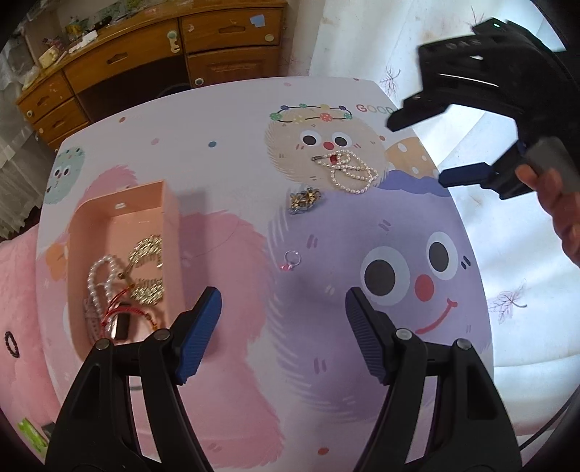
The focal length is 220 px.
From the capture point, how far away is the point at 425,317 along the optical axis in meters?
0.215

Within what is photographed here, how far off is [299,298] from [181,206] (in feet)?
0.541

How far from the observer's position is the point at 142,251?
0.206m

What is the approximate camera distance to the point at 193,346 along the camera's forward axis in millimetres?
75

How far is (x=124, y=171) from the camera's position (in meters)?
0.243

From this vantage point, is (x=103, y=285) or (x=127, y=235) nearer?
(x=103, y=285)

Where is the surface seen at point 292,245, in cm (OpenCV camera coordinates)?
(0.8, 1.8, 23.2)

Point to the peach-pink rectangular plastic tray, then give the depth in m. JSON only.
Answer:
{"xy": [170, 218], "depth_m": 0.199}

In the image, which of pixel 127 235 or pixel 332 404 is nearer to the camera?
pixel 332 404

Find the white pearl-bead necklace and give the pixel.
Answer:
(348, 171)

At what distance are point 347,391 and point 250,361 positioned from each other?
0.353 ft

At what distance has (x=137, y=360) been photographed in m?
0.059

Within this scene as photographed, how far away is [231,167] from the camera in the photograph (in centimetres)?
25.8

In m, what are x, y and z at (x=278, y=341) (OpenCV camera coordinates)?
(-0.006, 0.109, 0.196)

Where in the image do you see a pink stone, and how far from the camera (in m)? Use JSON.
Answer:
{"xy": [291, 260], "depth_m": 0.226}

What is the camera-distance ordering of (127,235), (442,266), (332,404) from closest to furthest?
1. (332,404)
2. (127,235)
3. (442,266)

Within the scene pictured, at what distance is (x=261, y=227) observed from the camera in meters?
0.235

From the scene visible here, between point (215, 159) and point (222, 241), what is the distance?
108mm

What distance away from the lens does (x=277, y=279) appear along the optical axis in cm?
21.8

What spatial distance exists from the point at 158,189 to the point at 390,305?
0.909 feet
